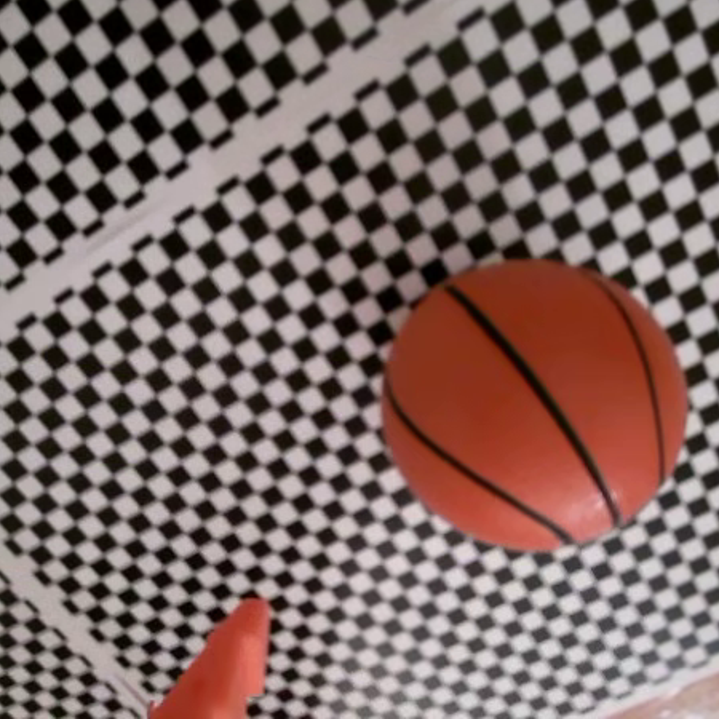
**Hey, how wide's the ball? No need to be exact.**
Around 6 centimeters across.

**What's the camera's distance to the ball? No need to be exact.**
Depth: 10 centimeters.

